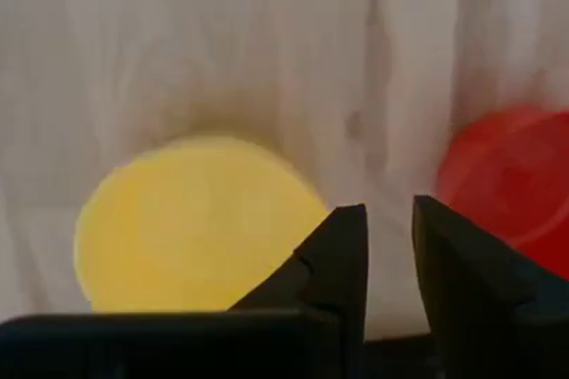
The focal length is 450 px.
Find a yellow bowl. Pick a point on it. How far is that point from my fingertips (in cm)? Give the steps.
Where the fingertips would meet: pixel (383, 211), depth ≈ 11.0 cm
Yellow bowl: pixel (200, 216), depth ≈ 21.9 cm
Forward = object depth − fingertip depth = 21.9 − 11.0 = 10.9 cm
Right of the fingertips ≈ -7.9 cm
Down from the fingertips ≈ 2.2 cm
Straight-line distance = √(forward² + right² + down²) = √(10.9² + (-7.9)² + 2.2²) = 13.6 cm
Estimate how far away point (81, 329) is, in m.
0.035
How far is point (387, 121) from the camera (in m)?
0.246
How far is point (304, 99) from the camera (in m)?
0.235
